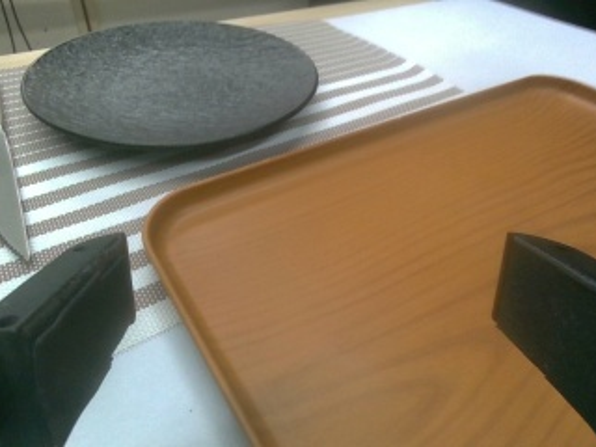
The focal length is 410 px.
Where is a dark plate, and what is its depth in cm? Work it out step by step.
Pixel: (162, 84)
Endpoints: (23, 85), (315, 85)
Size in the image = 315 − 23 = 292 px
Physical size ≈ 19.8 cm
Depth = focal length × physical size / size in the image = 410 × 19.8 / 292 = 27.8 cm
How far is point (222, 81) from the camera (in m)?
0.31
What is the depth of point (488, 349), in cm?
16.7
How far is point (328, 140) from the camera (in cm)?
25.3
